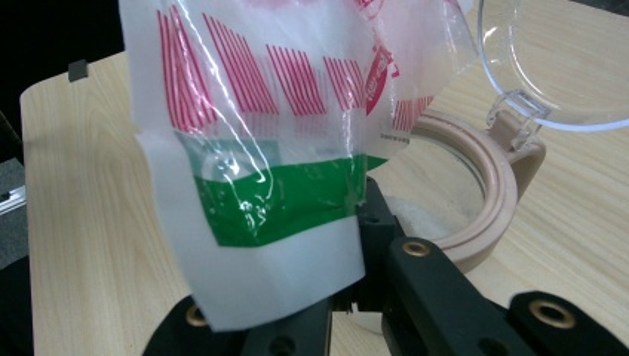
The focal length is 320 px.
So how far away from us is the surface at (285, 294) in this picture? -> Approximately 0.060 metres.
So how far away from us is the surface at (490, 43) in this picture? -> Approximately 0.128 metres.
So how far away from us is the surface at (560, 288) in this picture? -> Approximately 0.180 metres.
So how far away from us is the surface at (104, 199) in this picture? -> Approximately 0.259 metres.
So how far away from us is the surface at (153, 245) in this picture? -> Approximately 0.226 metres.
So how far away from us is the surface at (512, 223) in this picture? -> Approximately 0.208 metres.
